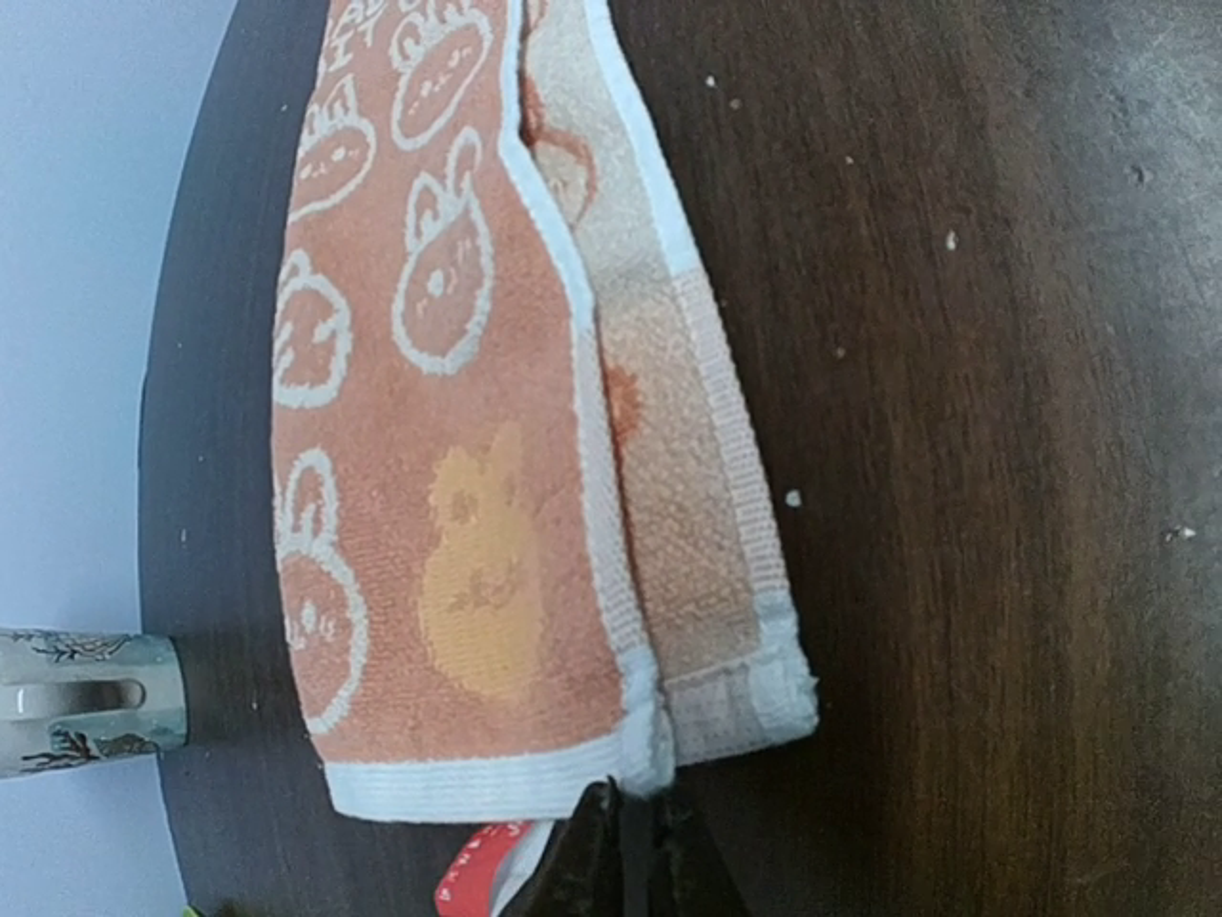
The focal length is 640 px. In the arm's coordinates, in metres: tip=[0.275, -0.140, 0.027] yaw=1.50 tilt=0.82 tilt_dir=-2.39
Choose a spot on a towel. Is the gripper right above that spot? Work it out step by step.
Towel: at (440, 440)
Spot straight below the gripper: (642, 806)
Offset right in the picture ≈ -0.057 m
Offset up in the picture ≈ 0.065 m
Picture right, in the arm's axes = (cos(yaw), sin(yaw)) = (cos(1.50), sin(1.50)) = (0.071, 0.997)
Picture up, in the arm's axes = (-sin(yaw), cos(yaw)) = (-0.997, 0.071)
Move = offset right · picture right + offset up · picture up = -0.057 · (0.071, 0.997) + 0.065 · (-0.997, 0.071) = (-0.069, -0.052) m
New position = tip + move = (0.275, -0.140) + (-0.069, -0.052) = (0.206, -0.192) m
Distance to move = √((-0.069)² + (-0.052)²) = 0.086 m
Lined up (within 0.02 m)? 0.086 ≥ 0.02, so no
